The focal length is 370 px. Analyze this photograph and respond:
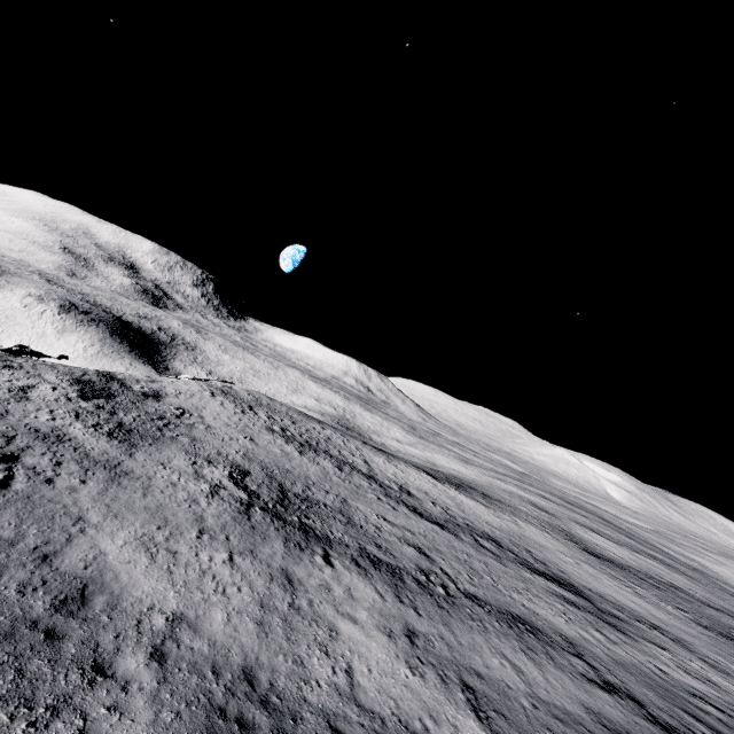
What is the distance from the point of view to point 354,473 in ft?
108

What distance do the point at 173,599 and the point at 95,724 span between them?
11.7 feet

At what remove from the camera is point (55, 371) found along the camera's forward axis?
25.7m

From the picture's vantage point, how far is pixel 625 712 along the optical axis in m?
12.2

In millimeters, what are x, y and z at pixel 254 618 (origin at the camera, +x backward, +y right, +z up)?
(-9883, -3042, -6779)

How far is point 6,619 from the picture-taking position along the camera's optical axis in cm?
710

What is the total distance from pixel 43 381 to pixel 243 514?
56.3 ft

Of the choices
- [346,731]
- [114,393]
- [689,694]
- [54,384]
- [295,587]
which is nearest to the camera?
[346,731]

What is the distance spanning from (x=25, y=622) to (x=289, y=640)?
570cm

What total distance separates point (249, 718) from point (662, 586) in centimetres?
5160

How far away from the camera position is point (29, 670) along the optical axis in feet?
20.9

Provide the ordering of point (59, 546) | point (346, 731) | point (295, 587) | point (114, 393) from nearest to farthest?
point (346, 731) < point (59, 546) < point (295, 587) < point (114, 393)

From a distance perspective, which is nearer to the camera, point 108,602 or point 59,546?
point 108,602

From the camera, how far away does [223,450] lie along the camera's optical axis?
24297mm

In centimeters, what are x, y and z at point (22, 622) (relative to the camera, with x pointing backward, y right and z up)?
(-719, -675, -500)

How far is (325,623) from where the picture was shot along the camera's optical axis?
10875 millimetres

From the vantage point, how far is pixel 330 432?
4784cm

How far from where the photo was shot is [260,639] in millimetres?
9289

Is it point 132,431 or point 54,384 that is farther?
point 54,384

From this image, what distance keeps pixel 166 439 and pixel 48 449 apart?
7.06 metres

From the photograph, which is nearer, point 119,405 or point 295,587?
point 295,587

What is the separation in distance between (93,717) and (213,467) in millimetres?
15117

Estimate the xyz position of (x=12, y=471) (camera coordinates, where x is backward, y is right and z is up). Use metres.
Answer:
(-12.33, -11.92, -3.53)
